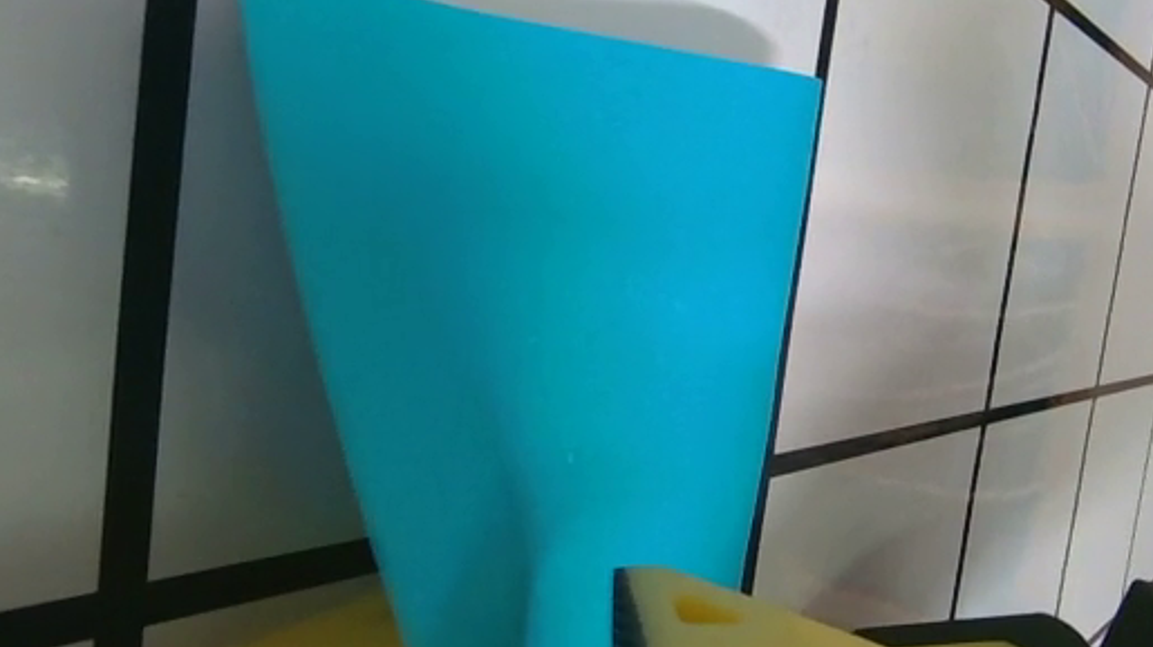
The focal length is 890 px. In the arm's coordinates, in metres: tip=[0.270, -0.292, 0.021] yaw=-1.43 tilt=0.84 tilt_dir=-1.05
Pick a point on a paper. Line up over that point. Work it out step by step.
Paper: pixel (542, 220)
Going straight down, the gripper lands at: (510, 579)
Offset right in the image ≈ 0.007 m
Offset up in the image ≈ 0.039 m
Image right, in the arm's axes = (cos(yaw), sin(yaw)) = (cos(-1.43), sin(-1.43)) = (0.140, -0.990)
Image up, in the arm's axes = (-sin(yaw), cos(yaw)) = (0.990, 0.140)
Move = offset right × image right + offset up × image up = 0.007 × (0.140, -0.990) + 0.039 × (0.990, 0.140) = (0.040, -0.001) m
New position = tip + move = (0.270, -0.292) + (0.040, -0.001) = (0.310, -0.293) m
Length of the move = √(0.040² + (-0.001)²) = 0.040 m
Already lined up (within 0.02 m)? 0.040 ≥ 0.02, so no
